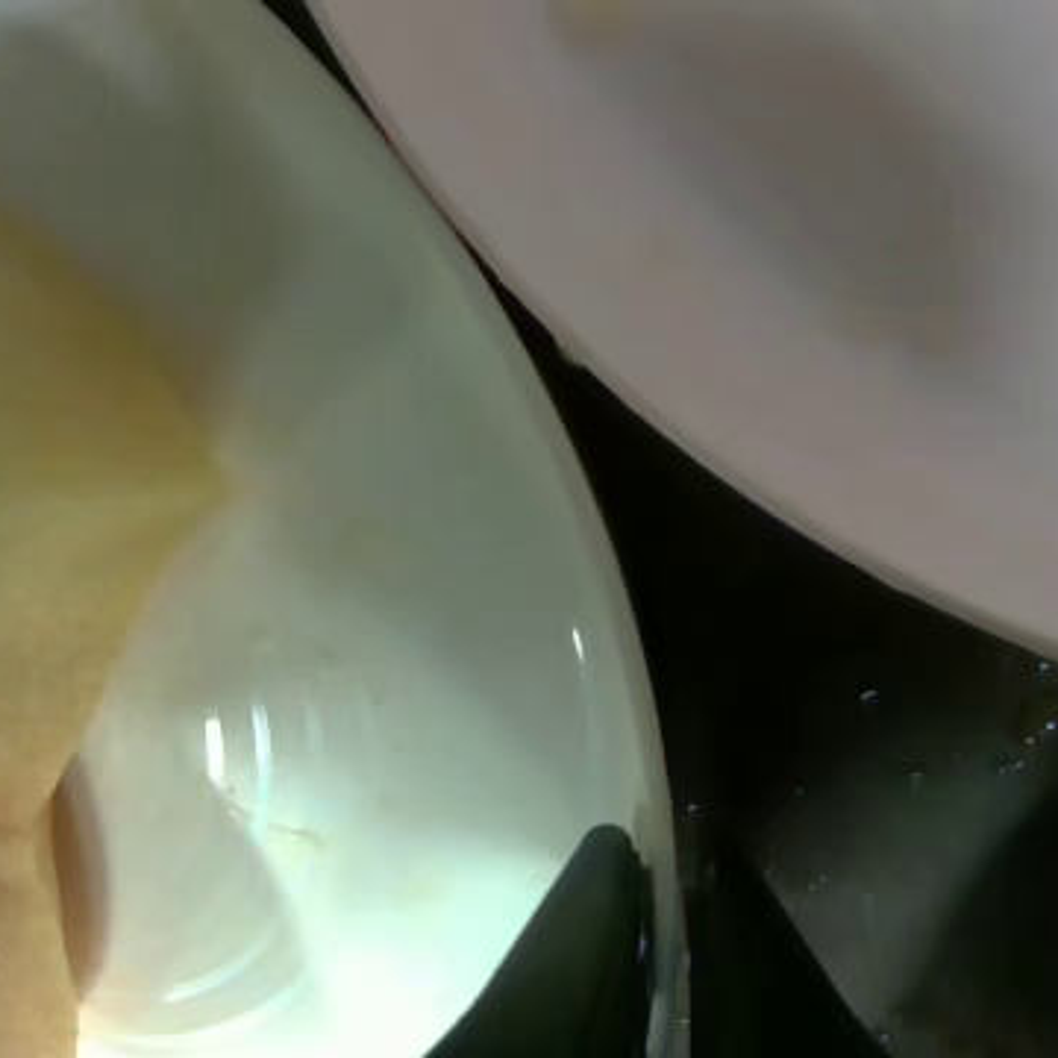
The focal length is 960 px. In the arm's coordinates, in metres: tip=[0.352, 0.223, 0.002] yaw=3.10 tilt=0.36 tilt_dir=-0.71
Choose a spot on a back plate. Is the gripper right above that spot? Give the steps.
Back plate: at (1050, 295)
Where the gripper would land: (666, 857)
Error right in the picture ≈ 0.033 m
Error up in the picture ≈ 0.056 m
Picture right, in the arm's axes = (cos(yaw), sin(yaw)) = (cos(3.10), sin(3.10)) = (-0.999, 0.042)
Picture up, in the arm's axes = (-sin(yaw), cos(yaw)) = (-0.042, -0.999)
Move = error right · picture right + error up · picture up = 0.033 · (-0.999, 0.042) + 0.056 · (-0.042, -0.999) = (-0.035, -0.055) m
Goal = tip + move = (0.352, 0.223) + (-0.035, -0.055) = (0.317, 0.168) m
Distance to move = √((-0.035)² + (-0.055)²) = 0.065 m
Lined up (within 0.02 m)? 0.065 ≥ 0.02, so no
